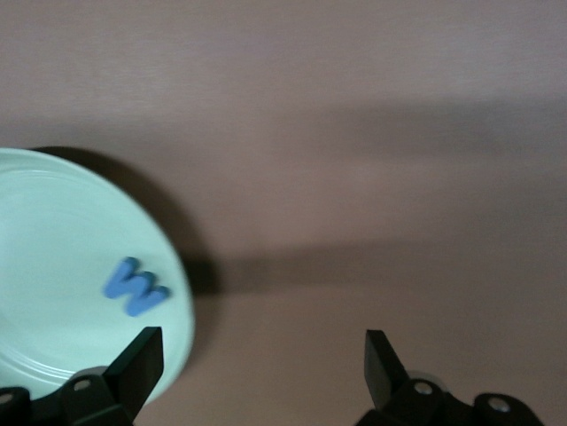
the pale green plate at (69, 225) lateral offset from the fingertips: 136 mm to the left
